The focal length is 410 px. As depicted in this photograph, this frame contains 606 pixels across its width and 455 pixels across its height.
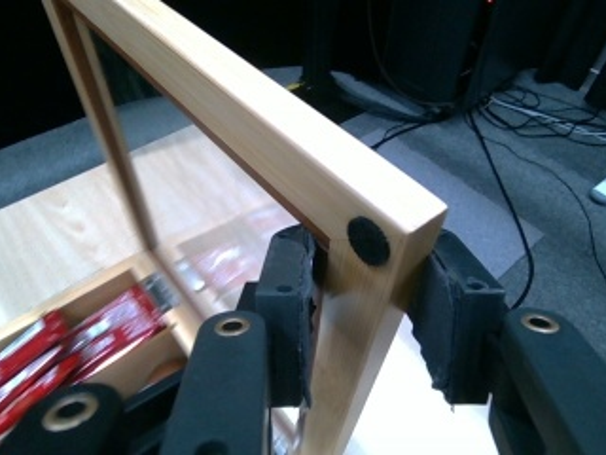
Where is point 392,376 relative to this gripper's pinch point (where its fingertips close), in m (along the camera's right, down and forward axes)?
(0.064, 0.123, 0.244)

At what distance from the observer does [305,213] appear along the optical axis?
91 mm

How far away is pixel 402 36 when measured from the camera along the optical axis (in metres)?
1.460

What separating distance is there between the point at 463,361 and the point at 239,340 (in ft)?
0.134

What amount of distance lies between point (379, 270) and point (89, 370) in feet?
0.937

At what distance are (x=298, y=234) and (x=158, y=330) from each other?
0.819 ft

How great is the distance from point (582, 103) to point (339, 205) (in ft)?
6.938

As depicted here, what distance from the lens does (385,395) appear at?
34.5cm

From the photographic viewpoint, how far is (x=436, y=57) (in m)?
1.441

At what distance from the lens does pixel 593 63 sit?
5.587ft

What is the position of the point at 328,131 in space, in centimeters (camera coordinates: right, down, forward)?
(0.6, -2.0, 8.7)

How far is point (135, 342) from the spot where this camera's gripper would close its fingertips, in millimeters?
257

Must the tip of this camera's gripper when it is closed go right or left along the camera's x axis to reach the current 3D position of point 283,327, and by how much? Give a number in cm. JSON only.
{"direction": "left", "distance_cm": 1.8}

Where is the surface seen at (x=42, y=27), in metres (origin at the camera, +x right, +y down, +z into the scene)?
(-0.818, -0.630, 1.334)

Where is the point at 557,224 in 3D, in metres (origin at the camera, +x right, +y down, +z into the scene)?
(0.838, -0.009, 1.303)

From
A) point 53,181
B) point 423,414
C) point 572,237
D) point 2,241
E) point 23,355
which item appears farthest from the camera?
point 53,181

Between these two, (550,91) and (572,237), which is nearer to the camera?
(572,237)

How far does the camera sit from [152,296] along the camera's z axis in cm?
32.6

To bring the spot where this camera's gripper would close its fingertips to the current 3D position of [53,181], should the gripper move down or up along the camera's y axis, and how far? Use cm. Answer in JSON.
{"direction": "up", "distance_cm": 16.3}

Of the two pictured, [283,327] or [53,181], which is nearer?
[283,327]

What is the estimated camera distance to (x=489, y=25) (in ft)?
4.331

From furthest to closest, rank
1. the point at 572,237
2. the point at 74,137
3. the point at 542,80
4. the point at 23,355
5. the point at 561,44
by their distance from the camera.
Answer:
1. the point at 542,80
2. the point at 561,44
3. the point at 74,137
4. the point at 572,237
5. the point at 23,355

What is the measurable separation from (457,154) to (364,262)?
62.08 inches

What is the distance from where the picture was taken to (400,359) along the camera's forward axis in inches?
14.37

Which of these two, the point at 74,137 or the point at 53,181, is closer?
the point at 53,181

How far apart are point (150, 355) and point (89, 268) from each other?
0.555 ft

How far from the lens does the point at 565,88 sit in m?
1.802
